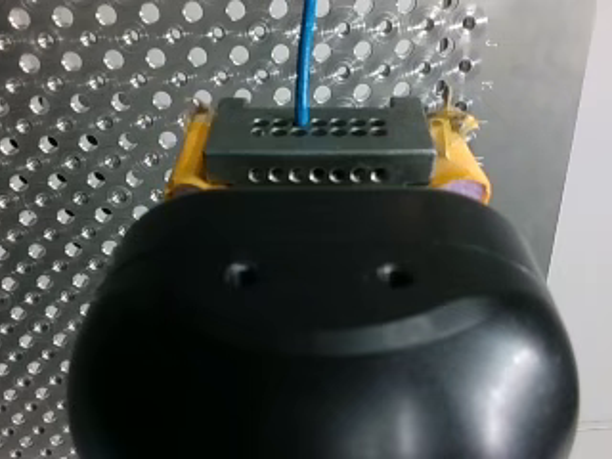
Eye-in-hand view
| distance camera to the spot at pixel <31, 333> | 0.343 meters |
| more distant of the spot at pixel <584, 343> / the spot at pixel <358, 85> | the spot at pixel <584, 343> |
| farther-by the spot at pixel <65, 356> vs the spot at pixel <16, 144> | 0.056 meters |
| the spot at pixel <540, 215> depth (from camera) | 0.329 meters |
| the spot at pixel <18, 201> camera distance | 0.306 meters |
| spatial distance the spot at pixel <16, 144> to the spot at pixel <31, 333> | 0.118 meters |
